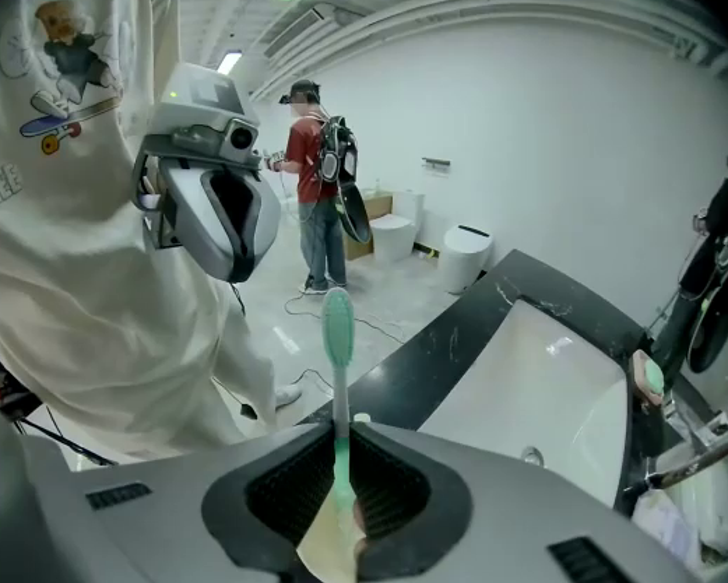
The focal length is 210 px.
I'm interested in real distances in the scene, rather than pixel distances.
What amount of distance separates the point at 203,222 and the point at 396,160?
286.1 cm

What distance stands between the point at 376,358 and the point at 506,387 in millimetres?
1169

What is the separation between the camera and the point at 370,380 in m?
0.252

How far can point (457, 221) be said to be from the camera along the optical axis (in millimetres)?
2228

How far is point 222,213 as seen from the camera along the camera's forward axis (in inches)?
4.40

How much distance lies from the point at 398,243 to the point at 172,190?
7.803ft

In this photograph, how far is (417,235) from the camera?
264.2 cm

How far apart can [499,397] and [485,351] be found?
76mm

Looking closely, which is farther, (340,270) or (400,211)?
(400,211)

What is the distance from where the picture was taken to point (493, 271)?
0.501m

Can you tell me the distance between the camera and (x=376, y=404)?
0.744ft

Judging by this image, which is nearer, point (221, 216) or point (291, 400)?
point (221, 216)

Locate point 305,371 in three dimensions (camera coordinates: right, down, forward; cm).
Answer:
(-37.1, 50.8, 125.0)

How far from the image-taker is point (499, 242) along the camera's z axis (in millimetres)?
1987

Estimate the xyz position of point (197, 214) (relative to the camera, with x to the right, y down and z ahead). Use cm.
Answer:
(-9.2, -4.6, 9.7)

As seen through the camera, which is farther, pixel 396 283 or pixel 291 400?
pixel 396 283

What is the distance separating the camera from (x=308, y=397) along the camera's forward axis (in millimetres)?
1100

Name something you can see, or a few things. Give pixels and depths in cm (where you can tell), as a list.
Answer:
- cup (334, 551)
- toilet (466, 255): 170.7 cm
- toothbrush (337, 364)
